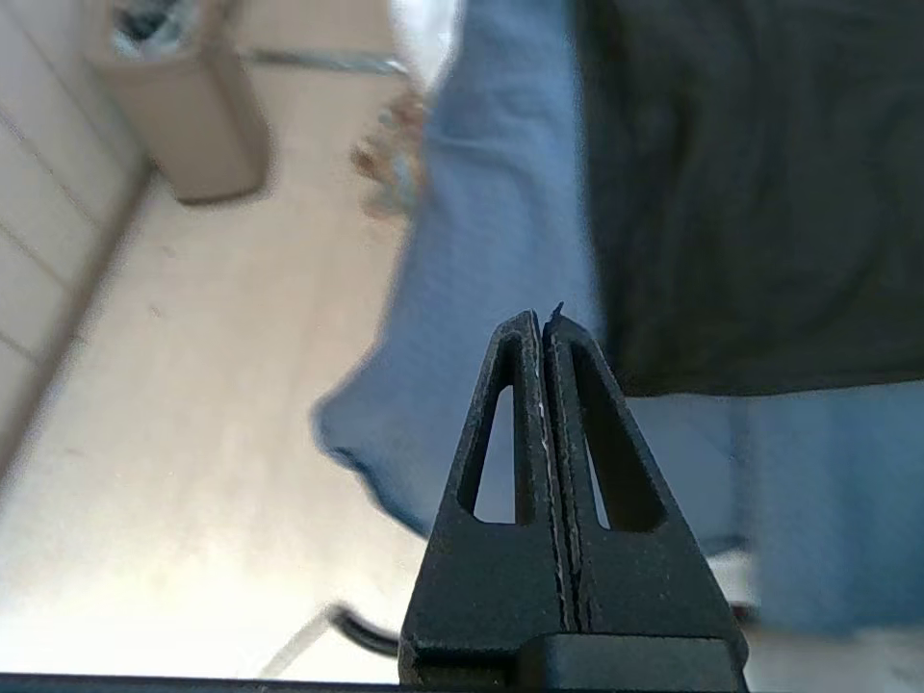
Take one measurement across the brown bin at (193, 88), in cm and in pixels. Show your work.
True size ≈ 20.7 cm
Endpoints: (125, 112), (243, 71)
Size in pixels = √((243 - 125)² + (112 - 71)²) = 125 px
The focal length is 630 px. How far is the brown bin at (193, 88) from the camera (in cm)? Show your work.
Distance = focal length · true size / size in pixels = 630 · 20.7 / 125 = 104.3 cm
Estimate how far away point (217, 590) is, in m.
0.837
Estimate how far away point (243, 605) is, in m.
0.822
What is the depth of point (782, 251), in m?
0.322
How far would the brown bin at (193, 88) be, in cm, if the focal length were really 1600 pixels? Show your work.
Distance = focal length · true size / size in pixels = 1600 · 20.7 / 125 = 265.0 cm
